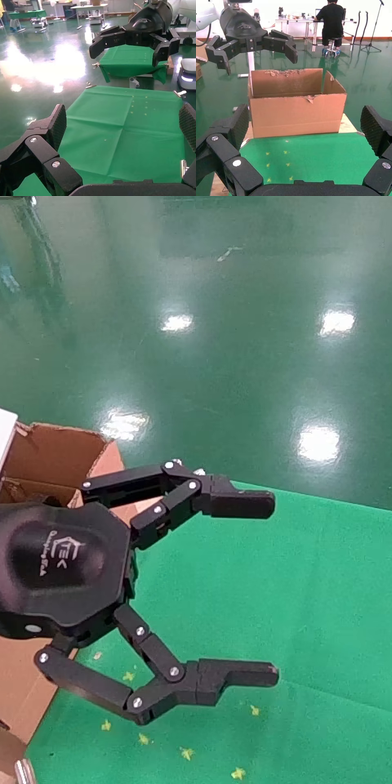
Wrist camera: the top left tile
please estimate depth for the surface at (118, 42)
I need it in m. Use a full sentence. The estimated depth of the surface at (118, 42) from the camera is 0.316 m.
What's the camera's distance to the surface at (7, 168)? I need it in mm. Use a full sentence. The depth of the surface at (7, 168) is 96 mm.
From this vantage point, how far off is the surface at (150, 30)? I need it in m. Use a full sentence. The surface at (150, 30) is at a depth of 0.301 m.
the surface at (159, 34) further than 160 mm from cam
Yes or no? yes
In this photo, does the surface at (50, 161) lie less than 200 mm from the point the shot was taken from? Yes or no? yes
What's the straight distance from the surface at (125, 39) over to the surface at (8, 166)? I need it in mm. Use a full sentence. The estimated distance from the surface at (8, 166) to the surface at (125, 39) is 283 mm.
